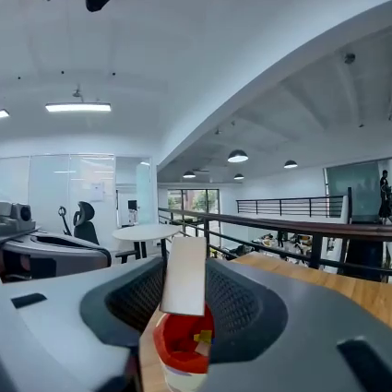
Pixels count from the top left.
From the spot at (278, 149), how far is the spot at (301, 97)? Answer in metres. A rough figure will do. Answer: 3.43 metres
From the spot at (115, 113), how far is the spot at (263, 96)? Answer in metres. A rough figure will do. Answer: 3.86 metres
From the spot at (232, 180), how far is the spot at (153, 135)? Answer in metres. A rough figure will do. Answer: 5.10 metres
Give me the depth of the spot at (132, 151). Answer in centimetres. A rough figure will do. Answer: 330 centimetres
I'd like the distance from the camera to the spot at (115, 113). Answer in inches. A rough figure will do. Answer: 115 inches
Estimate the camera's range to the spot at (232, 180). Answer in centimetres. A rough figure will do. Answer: 746 centimetres
